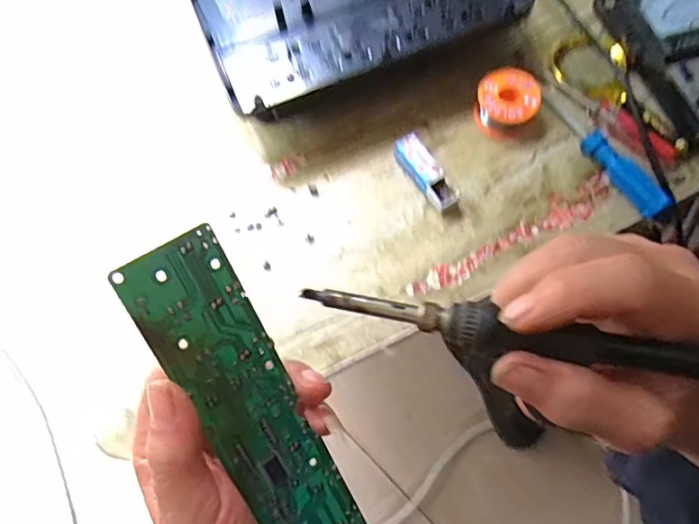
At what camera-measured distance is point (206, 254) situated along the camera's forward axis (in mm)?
231

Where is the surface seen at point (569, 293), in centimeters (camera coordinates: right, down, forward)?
(8.0, 1.1, 19.6)

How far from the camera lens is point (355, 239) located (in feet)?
1.536

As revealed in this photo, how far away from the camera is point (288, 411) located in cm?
26.1

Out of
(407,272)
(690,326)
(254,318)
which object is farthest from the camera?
(407,272)

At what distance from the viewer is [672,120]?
484 millimetres

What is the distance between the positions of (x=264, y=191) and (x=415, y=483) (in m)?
0.554

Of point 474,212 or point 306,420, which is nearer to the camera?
point 306,420

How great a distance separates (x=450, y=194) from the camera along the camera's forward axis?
45.9 centimetres

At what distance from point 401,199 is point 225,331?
0.903 feet

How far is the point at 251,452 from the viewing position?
0.822ft

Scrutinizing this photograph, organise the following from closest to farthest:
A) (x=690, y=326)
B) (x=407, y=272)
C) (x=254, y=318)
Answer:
(x=690, y=326) → (x=254, y=318) → (x=407, y=272)

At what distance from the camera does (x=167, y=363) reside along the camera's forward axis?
0.227 meters

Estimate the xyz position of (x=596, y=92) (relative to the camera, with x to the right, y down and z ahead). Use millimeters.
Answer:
(230, -158, 498)

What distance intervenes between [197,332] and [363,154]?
31.3 cm

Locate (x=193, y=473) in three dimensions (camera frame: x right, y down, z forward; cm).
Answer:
(-6.6, 8.9, 22.7)

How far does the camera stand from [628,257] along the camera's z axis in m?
0.196

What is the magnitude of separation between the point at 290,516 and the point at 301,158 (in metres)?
0.325

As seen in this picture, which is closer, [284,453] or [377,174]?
[284,453]

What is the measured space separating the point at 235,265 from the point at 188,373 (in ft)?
0.760

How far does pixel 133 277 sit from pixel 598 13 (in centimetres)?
52.5

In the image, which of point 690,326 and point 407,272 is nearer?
point 690,326

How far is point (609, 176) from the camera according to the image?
1.544 feet
